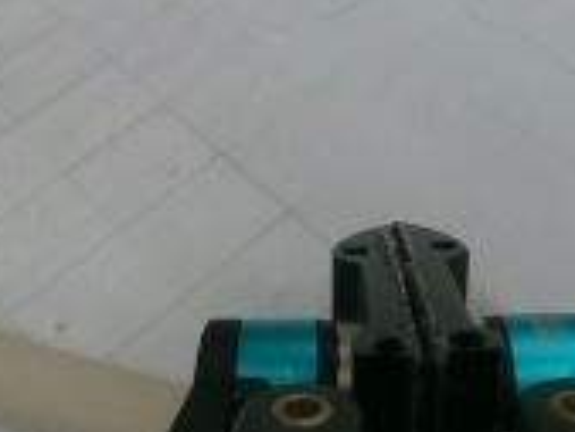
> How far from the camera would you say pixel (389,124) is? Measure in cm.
~14 centimeters
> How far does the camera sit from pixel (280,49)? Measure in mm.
~156 millimeters
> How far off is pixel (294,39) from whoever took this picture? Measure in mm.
~157 millimeters
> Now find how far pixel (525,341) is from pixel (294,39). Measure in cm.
~10 centimeters
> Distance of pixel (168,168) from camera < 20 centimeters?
yep
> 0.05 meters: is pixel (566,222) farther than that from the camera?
yep
